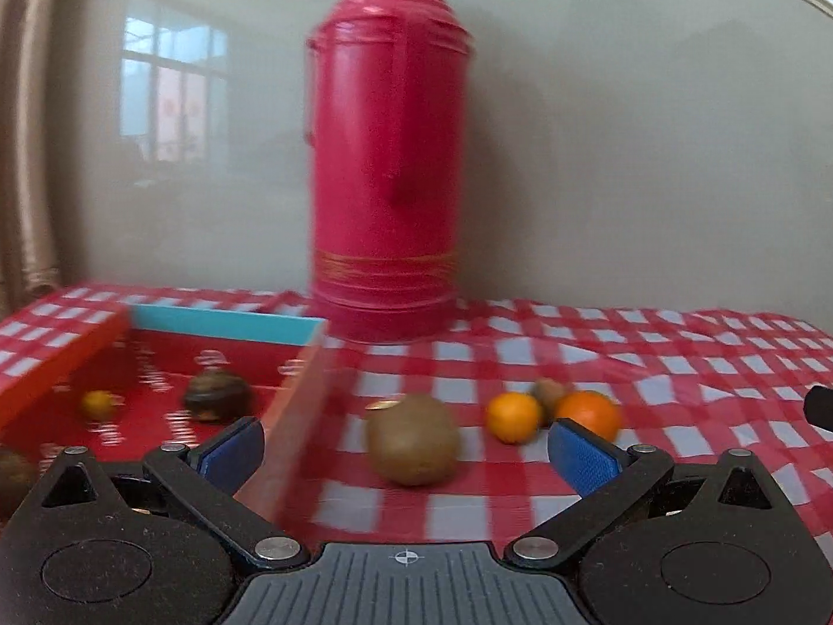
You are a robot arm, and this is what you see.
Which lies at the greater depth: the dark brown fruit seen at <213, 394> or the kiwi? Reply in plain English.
The dark brown fruit, by depth.

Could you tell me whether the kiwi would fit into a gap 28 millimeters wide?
no

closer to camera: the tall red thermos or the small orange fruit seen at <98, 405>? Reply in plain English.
The small orange fruit is in front.

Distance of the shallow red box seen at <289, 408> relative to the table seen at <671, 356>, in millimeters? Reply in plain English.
358 millimeters or so.

